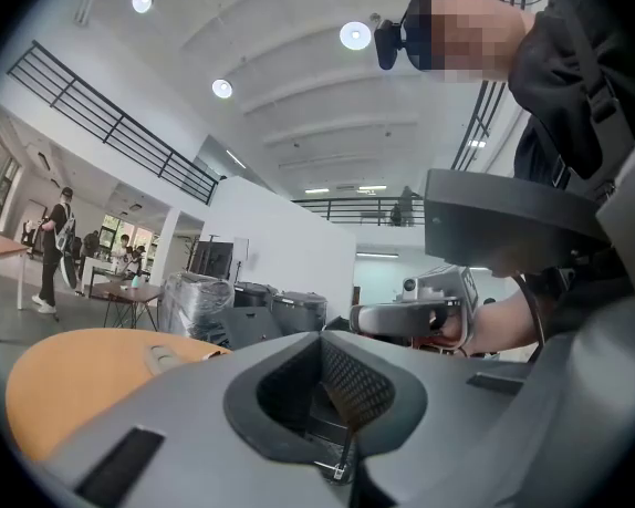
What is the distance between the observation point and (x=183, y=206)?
404.5 cm

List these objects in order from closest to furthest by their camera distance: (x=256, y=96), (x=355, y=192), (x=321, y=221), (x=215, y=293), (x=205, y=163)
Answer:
(x=215, y=293) → (x=321, y=221) → (x=256, y=96) → (x=205, y=163) → (x=355, y=192)

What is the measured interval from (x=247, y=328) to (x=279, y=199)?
3.243 metres

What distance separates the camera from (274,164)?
740.1cm

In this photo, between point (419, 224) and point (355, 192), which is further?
point (355, 192)

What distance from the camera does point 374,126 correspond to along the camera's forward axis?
4.804 m

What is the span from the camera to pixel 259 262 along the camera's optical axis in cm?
362.3

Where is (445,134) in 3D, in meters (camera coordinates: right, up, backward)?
(4.516, 4.176, -4.136)

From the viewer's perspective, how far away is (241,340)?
1.225 metres

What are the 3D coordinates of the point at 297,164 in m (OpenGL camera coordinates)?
(-0.990, 4.249, -7.236)

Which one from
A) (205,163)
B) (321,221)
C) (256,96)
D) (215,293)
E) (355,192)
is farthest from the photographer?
(355,192)

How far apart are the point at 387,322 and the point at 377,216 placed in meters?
5.302

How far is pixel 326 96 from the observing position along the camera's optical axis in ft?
13.438

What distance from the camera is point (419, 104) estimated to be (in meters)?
3.554

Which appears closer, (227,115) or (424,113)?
(424,113)

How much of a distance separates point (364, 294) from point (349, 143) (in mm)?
5816

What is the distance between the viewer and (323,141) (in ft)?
19.201

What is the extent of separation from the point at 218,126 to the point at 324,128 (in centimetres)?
388.4

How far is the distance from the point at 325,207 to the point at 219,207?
351.6cm

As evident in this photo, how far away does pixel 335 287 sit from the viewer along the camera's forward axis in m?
2.970

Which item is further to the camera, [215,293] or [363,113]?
[363,113]

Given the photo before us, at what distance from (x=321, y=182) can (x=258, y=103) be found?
467.9 centimetres

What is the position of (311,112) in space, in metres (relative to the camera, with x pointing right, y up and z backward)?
(-0.240, 4.974, -4.719)
